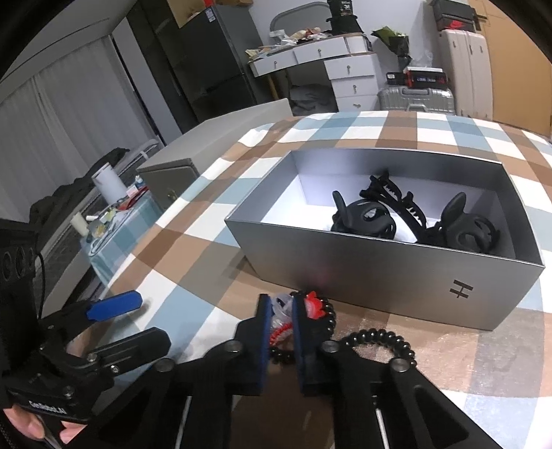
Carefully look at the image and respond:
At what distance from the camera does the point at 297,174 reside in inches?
8.18

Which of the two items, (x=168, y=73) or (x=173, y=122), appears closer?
(x=168, y=73)

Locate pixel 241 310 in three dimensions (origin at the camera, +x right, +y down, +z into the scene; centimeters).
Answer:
(-2.6, 6.5, 16.2)

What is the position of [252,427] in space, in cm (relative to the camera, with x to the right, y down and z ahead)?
(-1.5, 11.7, 9.3)

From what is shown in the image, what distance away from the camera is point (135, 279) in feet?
0.805

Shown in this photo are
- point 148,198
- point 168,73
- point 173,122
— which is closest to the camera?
point 148,198

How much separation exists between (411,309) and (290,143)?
0.352 metres

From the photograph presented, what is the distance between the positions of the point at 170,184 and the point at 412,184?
1.801 feet

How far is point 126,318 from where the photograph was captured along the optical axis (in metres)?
0.196

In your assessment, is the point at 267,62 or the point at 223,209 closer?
the point at 223,209

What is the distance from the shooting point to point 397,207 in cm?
14.2

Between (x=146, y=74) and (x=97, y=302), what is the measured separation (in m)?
3.092

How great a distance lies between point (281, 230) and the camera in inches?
4.78

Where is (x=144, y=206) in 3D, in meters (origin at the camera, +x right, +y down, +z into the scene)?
(-0.496, -0.074, 0.756)

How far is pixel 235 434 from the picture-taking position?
90 mm

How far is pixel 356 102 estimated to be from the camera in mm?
1402

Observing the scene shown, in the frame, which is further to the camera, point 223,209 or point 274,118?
point 274,118

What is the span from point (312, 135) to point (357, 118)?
114 mm

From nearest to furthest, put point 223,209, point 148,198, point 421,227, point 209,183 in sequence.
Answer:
point 421,227
point 223,209
point 209,183
point 148,198

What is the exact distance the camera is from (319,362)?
0.235 feet

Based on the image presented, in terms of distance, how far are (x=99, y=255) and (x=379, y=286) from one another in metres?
0.850

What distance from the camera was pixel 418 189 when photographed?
0.501ft

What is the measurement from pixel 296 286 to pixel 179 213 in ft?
0.824
